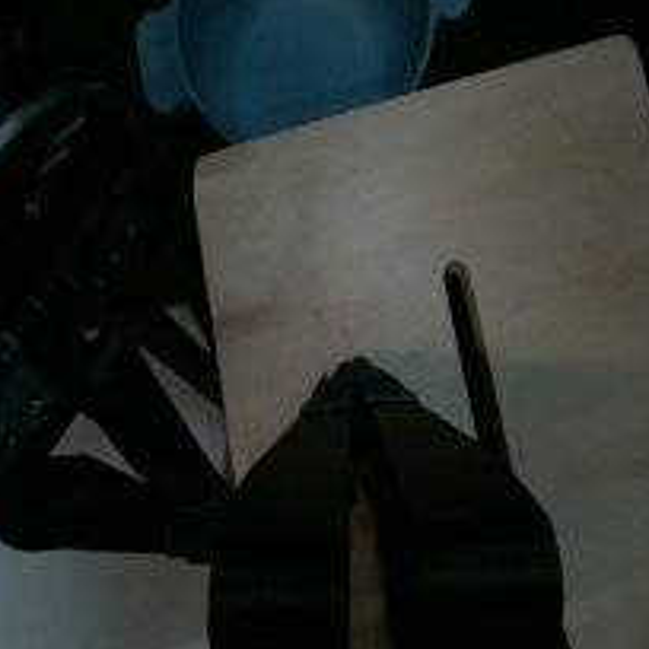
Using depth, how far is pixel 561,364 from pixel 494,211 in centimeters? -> 3.8
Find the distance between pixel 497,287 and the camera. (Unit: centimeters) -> 14.5
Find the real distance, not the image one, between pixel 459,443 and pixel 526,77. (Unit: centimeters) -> 10.0
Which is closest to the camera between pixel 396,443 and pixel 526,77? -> pixel 396,443
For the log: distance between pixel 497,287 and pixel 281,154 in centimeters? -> 7.0
